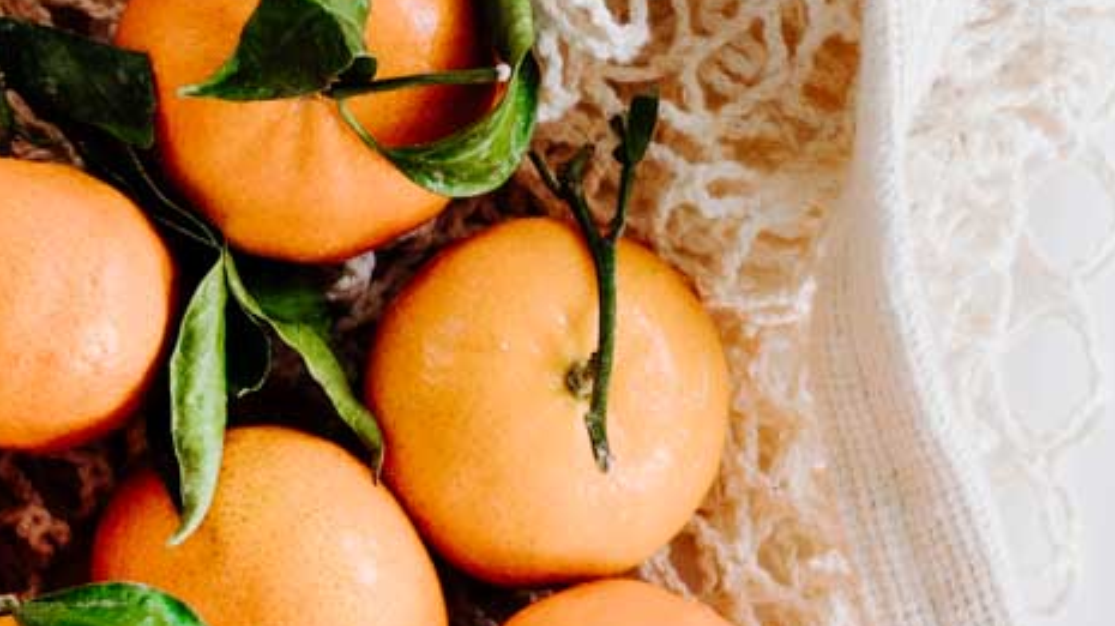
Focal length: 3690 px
Prompt: I need the length of the leaf stem on fruit @ (605, 257). I need it in centimeters. No need to be exact. Use a full sentence.
Response: Tip to tip, the leaf stem on fruit @ (605, 257) measures about 6 cm.

